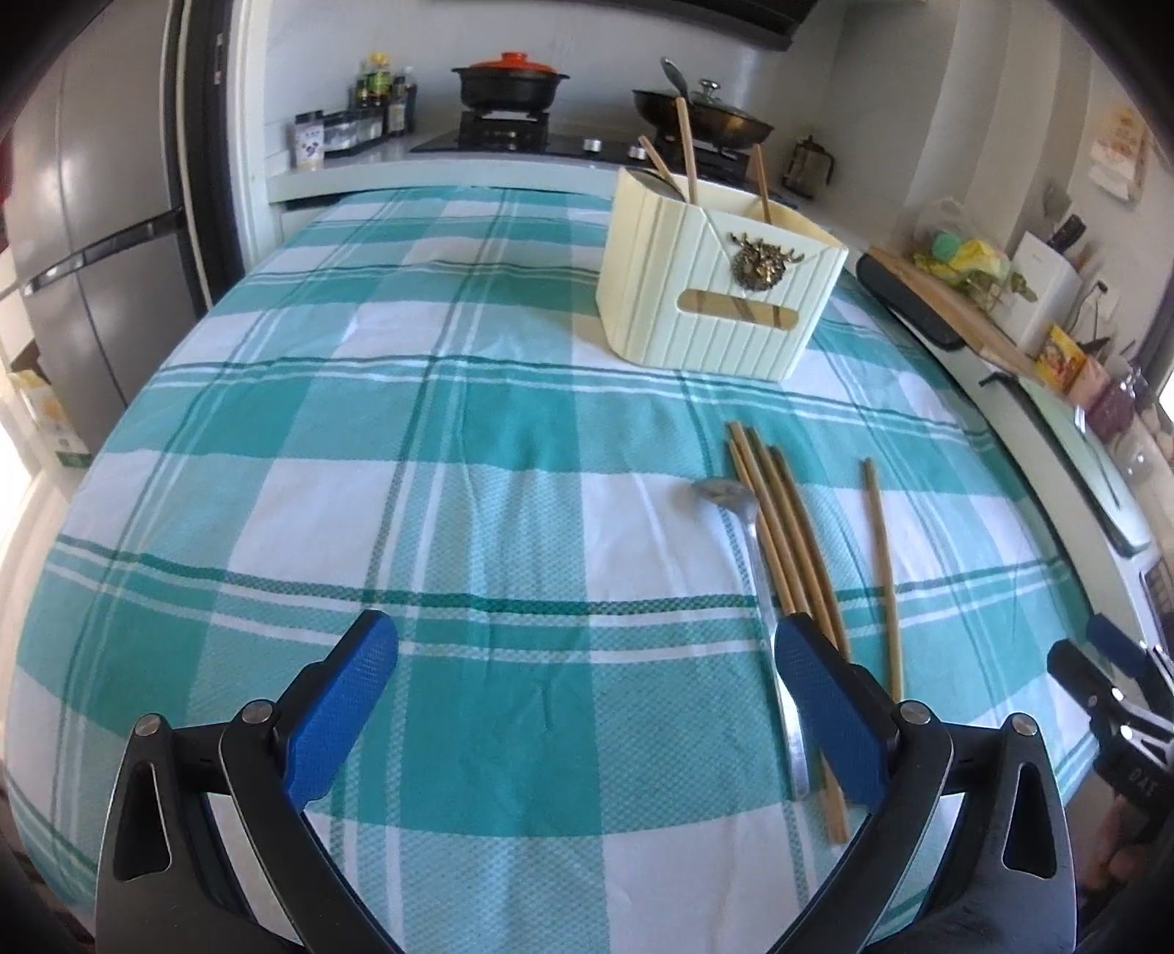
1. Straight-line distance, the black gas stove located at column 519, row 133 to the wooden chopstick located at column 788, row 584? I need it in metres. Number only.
0.948
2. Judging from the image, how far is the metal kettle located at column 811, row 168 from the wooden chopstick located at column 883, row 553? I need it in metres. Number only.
1.232
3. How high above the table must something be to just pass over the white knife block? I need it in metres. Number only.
0.122
